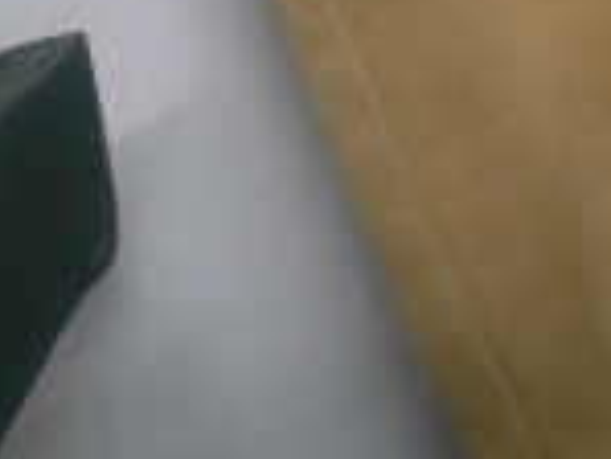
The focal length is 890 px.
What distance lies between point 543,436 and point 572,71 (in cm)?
4.8

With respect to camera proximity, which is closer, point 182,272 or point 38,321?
point 38,321

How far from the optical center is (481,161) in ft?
0.347

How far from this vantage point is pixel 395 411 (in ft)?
0.345

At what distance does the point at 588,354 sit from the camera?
0.338 ft

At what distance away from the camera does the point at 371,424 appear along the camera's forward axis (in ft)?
0.343

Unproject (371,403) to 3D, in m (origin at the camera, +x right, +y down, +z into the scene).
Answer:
(0.008, 0.020, 0.105)

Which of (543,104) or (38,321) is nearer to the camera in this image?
(38,321)

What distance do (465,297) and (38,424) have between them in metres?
0.050

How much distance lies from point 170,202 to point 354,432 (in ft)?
0.114

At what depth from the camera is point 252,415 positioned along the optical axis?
0.104 metres

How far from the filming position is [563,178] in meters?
0.109

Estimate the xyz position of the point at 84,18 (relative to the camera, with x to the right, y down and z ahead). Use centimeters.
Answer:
(-2.8, -2.7, 11.5)

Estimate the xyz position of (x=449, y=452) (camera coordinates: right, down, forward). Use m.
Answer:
(0.017, 0.026, 0.104)

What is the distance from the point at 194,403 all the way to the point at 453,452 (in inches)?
1.19

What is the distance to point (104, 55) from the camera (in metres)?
0.114

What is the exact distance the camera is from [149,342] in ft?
0.347

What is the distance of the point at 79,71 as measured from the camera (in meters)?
0.092

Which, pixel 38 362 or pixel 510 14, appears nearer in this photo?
pixel 38 362

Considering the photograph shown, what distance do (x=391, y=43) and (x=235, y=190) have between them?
0.089 feet

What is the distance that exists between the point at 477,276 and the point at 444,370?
0.012 metres
